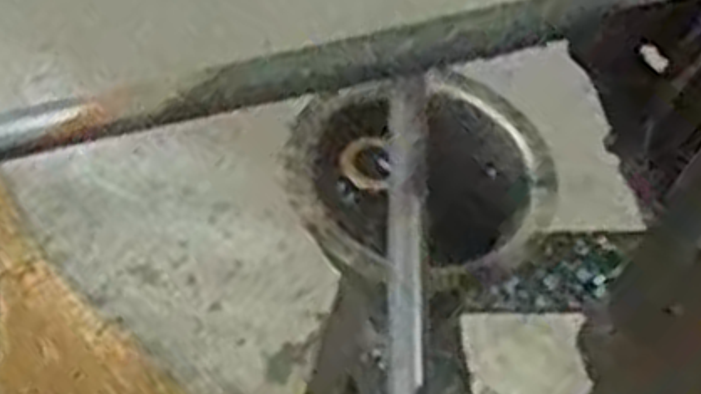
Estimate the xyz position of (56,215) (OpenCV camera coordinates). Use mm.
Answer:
(-365, 24, 1540)

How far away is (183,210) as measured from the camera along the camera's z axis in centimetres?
156.5

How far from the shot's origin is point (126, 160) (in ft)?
5.143

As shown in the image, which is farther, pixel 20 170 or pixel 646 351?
pixel 20 170

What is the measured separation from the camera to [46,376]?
1.370 meters

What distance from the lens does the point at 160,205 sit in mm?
1563

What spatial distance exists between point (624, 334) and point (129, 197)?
1.129 metres

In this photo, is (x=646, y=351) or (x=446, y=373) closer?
(x=646, y=351)

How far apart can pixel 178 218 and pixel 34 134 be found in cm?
112.2

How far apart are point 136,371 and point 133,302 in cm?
17.3

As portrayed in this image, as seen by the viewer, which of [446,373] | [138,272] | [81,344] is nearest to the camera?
[446,373]

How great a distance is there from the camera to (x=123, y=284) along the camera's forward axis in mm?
1526

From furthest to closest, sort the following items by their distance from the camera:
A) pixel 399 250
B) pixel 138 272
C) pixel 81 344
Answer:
1. pixel 138 272
2. pixel 81 344
3. pixel 399 250

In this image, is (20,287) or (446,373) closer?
(446,373)

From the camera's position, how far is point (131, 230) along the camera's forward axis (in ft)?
5.092

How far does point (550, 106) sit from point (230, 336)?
764 mm

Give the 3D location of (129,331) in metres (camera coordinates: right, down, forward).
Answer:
(-0.252, 0.154, 1.431)

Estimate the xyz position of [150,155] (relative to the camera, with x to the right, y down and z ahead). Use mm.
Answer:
(-252, -52, 1574)

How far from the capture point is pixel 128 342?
141.2 centimetres

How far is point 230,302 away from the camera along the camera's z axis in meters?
1.521

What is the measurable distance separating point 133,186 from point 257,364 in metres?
0.277

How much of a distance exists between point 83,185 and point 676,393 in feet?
3.851

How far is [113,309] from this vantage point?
151.6 cm
